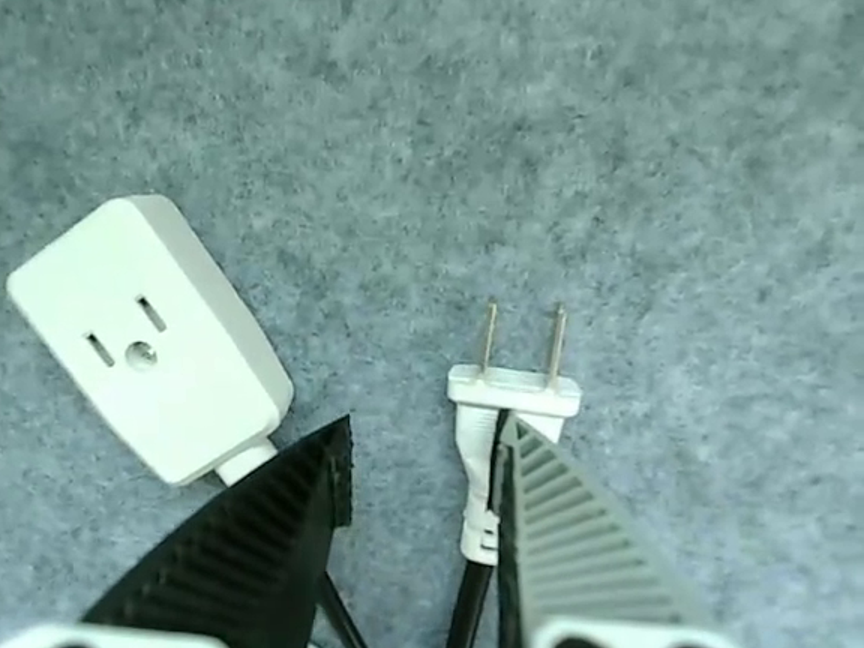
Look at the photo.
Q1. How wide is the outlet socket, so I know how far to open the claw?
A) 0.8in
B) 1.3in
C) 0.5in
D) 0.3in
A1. B

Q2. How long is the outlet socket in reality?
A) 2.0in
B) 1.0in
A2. A

